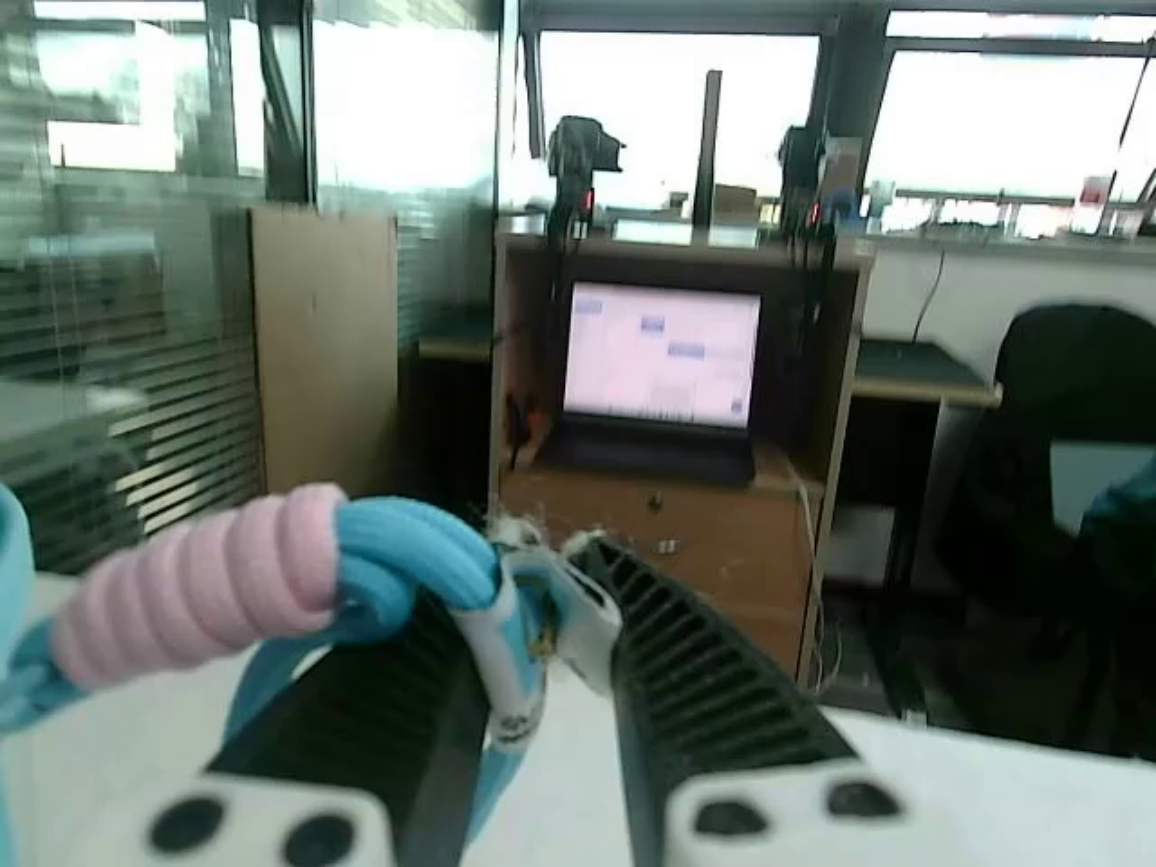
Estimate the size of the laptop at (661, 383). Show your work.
Real size ≈ 32.8 cm
Edge pixels: (566, 376), (752, 390)
Apparent size = √((752 - 566)² + (390 - 376)²) = 187 px
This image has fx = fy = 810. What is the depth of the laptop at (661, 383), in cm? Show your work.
Depth = focal length · real size / apparent size = 810 · 32.8 / 187 = 142.1 cm
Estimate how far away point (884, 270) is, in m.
2.164
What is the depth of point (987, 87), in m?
2.148
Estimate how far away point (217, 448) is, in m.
1.110
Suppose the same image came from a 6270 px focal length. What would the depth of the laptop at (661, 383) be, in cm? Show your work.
Depth = focal length · real size / apparent size = 6270 · 32.8 / 187 = 1099.8 cm
